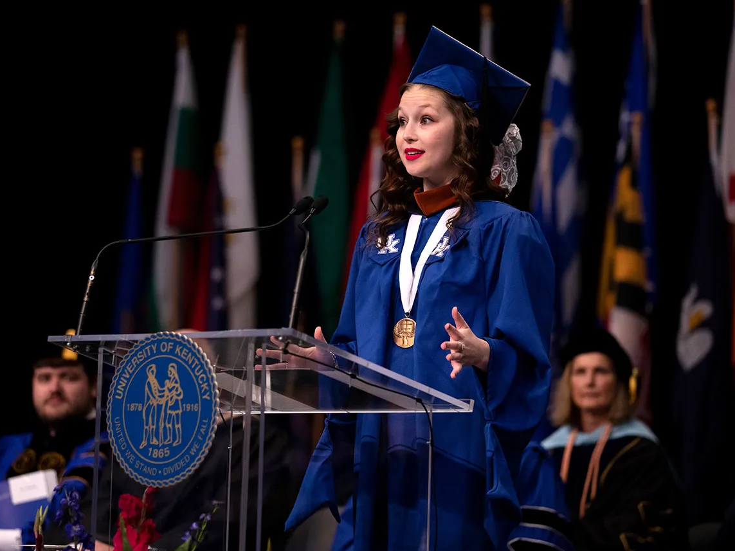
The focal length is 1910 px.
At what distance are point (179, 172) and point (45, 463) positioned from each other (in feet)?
19.2

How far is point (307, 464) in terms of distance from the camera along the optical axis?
14.8ft

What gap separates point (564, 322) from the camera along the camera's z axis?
45.1 feet

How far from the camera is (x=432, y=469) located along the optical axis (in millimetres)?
4532

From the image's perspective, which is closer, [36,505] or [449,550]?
[449,550]

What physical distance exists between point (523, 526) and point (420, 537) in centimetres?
535

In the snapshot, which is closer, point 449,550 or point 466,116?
point 449,550

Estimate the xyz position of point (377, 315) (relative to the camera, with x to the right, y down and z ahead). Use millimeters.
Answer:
(28, 108, 5188)

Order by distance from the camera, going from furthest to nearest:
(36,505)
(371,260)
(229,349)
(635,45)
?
(635,45)
(36,505)
(371,260)
(229,349)

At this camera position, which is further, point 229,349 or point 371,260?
point 371,260

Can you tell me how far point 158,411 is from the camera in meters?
4.25

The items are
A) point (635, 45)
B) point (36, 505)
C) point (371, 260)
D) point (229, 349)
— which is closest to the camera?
point (229, 349)

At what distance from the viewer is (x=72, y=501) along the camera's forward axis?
4.71 m

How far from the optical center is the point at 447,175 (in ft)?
18.1

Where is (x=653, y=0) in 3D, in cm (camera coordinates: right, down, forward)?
(223, -215, 1495)

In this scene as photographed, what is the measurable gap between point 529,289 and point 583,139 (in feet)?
34.9

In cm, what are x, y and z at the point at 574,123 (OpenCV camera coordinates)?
(159, -117, 1465)

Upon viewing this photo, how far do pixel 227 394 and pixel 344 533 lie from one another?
58 cm

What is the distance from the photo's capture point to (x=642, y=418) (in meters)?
13.1

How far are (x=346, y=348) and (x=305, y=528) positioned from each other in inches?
38.6

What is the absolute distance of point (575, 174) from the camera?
1438cm

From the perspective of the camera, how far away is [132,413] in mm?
4342

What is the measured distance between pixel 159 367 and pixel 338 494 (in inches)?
26.1
